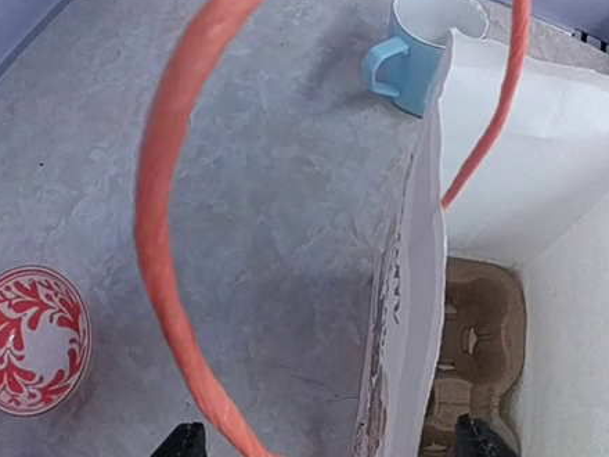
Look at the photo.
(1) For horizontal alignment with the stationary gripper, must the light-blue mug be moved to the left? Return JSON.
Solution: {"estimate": true}
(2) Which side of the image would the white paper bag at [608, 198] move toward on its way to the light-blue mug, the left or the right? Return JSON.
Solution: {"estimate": "left"}
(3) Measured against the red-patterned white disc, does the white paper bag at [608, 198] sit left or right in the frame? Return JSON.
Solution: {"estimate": "right"}
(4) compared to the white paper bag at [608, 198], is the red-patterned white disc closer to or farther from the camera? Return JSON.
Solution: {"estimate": "farther"}
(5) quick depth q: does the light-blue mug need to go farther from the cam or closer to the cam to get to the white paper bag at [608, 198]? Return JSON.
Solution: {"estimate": "closer"}
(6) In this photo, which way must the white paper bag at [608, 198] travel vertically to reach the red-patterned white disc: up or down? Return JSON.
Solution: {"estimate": "down"}
